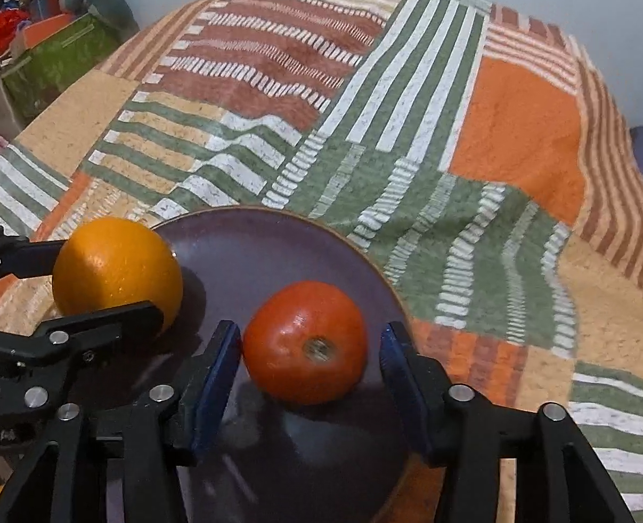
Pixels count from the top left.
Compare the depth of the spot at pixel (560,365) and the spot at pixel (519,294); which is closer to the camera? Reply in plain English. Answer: Depth-wise, of the spot at pixel (560,365) and the spot at pixel (519,294), the nearer is the spot at pixel (560,365).
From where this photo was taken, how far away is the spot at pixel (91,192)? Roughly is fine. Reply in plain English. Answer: Along the camera's viewing axis, the spot at pixel (91,192) is 22 centimetres out.
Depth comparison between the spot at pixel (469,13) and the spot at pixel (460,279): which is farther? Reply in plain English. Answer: From the camera's viewpoint, the farther of the spot at pixel (469,13) and the spot at pixel (460,279) is the spot at pixel (469,13).
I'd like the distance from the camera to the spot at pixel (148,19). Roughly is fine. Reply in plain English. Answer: Measured from the camera, the spot at pixel (148,19) is 96 centimetres away.
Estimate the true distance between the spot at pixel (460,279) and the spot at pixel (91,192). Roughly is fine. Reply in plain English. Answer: In the real scene, the spot at pixel (460,279) and the spot at pixel (91,192) are separated by 29 centimetres, point to point.
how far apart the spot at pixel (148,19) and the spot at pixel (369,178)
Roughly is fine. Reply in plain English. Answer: The actual distance between the spot at pixel (148,19) and the spot at pixel (369,178) is close to 143 centimetres.
